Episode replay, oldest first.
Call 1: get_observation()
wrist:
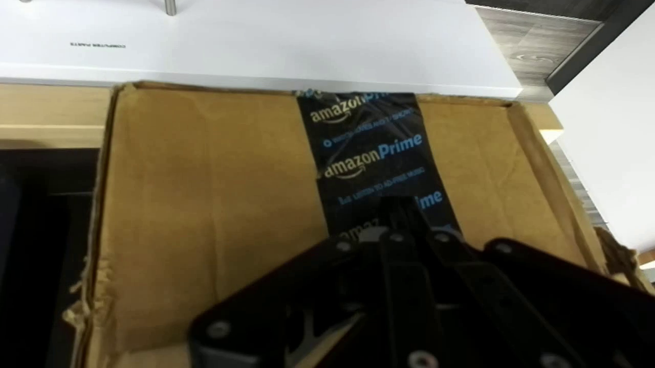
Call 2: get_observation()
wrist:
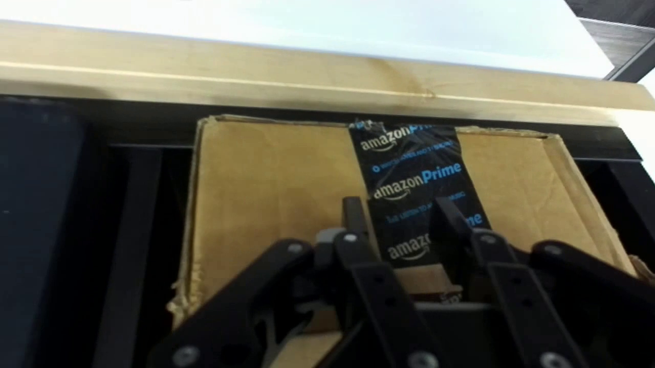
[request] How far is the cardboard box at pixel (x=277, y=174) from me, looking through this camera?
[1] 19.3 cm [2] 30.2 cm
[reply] [1]
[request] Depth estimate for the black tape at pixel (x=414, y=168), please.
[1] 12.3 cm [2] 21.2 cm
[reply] [2]
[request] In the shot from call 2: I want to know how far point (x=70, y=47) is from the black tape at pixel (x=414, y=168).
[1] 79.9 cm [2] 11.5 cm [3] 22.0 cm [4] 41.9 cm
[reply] [3]
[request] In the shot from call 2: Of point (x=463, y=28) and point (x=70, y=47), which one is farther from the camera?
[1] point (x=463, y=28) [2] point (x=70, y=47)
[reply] [1]
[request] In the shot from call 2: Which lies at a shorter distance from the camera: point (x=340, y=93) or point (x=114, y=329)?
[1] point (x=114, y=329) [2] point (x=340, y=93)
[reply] [1]
